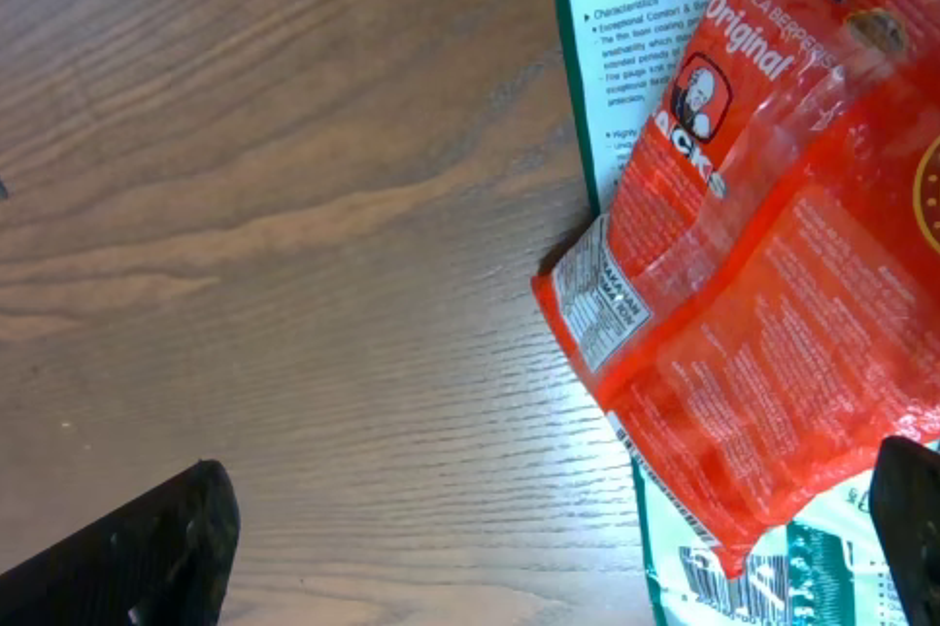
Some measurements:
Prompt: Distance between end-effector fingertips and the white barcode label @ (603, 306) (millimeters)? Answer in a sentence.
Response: The straight-line distance between the gripper tips and the white barcode label @ (603, 306) is 77 millimeters.

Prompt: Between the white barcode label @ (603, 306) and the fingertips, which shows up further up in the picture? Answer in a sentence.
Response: The white barcode label @ (603, 306) is further up in the picture.

